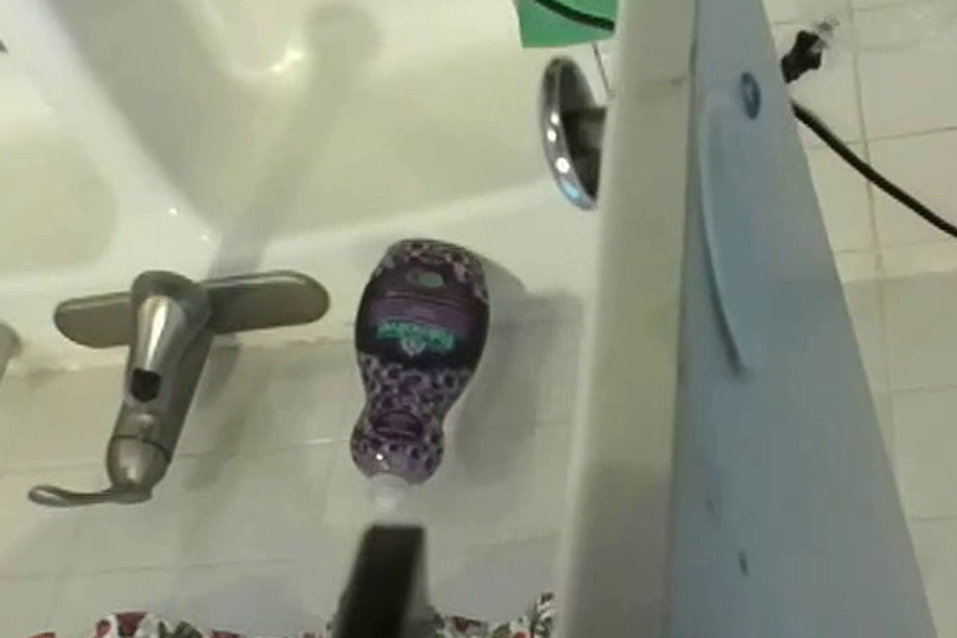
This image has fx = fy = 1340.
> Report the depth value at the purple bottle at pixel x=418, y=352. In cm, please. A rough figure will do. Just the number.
100
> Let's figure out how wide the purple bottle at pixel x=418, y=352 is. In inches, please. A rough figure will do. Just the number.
4
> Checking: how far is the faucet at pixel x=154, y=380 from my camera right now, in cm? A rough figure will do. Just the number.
92
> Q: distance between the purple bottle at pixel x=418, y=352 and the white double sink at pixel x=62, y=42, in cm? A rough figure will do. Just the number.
34
